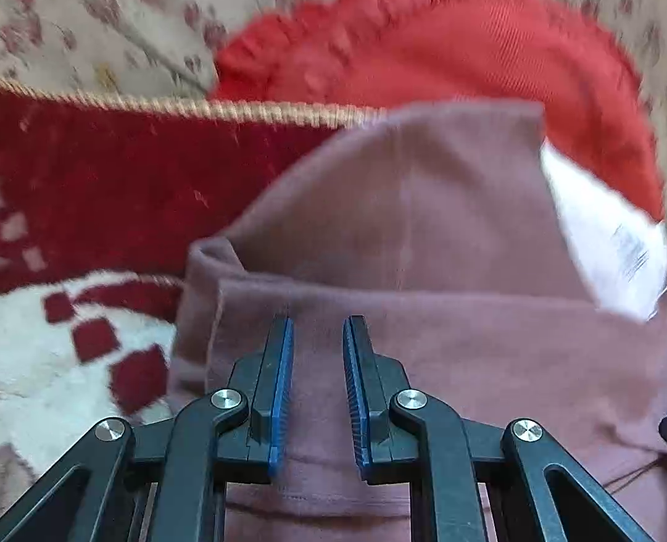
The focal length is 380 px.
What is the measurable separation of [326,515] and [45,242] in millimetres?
191

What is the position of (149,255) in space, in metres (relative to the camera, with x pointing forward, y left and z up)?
(0.174, 0.092, 0.006)

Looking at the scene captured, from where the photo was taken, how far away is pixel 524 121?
0.168m

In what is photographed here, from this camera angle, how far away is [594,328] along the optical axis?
7.11 inches

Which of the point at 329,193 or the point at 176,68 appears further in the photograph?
the point at 176,68

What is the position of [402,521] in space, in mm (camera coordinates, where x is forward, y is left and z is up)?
(131, -29, -104)

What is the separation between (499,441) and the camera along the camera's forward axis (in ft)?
0.241

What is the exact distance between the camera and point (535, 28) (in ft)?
0.596

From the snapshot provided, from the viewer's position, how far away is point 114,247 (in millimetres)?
171

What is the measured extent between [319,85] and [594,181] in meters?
0.177

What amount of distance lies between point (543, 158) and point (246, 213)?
0.156 m

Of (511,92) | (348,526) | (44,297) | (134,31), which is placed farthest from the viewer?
(134,31)

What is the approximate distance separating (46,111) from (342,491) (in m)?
0.260

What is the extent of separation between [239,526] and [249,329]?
8.1cm

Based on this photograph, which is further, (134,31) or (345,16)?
(134,31)

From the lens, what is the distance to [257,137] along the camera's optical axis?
17.9 cm

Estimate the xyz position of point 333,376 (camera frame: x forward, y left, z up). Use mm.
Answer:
(144, 0, -41)

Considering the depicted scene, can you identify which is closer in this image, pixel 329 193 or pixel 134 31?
pixel 329 193

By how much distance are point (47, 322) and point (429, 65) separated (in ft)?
0.780

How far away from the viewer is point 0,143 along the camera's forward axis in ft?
0.516

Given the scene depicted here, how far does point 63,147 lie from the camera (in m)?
0.170

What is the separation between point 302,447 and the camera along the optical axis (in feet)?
0.438

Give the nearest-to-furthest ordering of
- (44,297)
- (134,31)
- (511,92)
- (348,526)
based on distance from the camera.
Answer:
1. (348,526)
2. (44,297)
3. (511,92)
4. (134,31)
